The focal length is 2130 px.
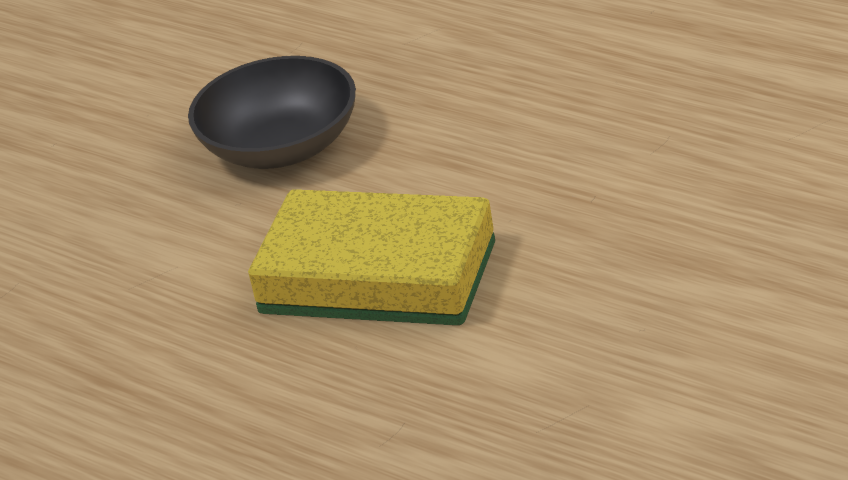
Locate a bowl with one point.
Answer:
(273,111)

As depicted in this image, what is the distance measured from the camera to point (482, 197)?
1039 mm

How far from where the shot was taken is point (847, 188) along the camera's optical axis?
1.048 m

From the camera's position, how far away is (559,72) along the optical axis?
116.8 centimetres

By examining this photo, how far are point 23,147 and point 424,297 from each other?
0.300 m

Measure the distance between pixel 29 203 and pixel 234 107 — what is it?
0.122 m

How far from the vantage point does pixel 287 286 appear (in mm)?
1018

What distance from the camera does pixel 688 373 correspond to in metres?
0.957

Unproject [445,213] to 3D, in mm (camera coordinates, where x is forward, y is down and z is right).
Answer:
(1033, -13, 10)

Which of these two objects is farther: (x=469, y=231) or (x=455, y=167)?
(x=455, y=167)

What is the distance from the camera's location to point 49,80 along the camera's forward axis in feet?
4.063

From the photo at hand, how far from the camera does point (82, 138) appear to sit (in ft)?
3.884

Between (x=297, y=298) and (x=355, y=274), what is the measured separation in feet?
0.114

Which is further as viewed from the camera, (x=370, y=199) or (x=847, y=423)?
(x=370, y=199)

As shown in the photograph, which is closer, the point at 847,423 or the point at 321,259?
the point at 847,423

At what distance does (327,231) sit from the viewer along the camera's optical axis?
1035mm

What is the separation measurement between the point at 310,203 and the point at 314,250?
3.9 cm

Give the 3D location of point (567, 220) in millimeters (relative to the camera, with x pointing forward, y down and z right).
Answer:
(1060, -10, 71)
